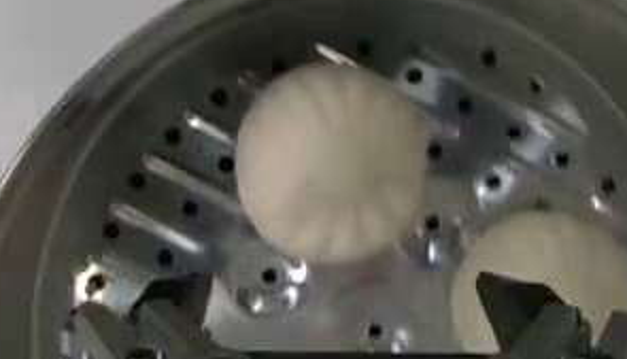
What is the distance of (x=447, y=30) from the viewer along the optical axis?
0.291 metres

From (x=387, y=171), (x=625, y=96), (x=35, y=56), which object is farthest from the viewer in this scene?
(x=35, y=56)

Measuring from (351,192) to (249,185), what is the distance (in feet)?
0.129

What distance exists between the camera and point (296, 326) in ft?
0.990

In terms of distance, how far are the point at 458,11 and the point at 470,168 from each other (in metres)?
0.066

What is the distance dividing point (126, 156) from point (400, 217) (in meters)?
0.112

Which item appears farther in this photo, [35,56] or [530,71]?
[35,56]

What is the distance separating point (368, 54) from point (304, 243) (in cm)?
8.5

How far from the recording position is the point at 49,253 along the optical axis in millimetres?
281

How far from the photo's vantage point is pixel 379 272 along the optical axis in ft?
0.988

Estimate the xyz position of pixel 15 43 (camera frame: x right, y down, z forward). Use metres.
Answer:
(-0.178, -0.081, 0.415)

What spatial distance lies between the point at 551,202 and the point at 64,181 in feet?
0.661

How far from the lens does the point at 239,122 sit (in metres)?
0.287

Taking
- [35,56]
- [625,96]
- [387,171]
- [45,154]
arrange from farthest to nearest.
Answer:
[35,56]
[625,96]
[387,171]
[45,154]

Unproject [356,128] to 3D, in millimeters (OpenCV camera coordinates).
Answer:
(15, -18, 249)

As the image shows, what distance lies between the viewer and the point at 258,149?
258 millimetres

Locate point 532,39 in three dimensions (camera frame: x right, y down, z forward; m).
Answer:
(0.092, -0.059, 0.294)

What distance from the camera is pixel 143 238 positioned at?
0.953 feet

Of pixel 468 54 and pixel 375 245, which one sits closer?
pixel 375 245

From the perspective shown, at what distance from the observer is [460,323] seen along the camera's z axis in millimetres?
291

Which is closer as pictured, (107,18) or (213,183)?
(213,183)

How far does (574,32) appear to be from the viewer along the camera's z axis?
0.884 ft

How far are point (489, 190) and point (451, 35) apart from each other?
0.068m
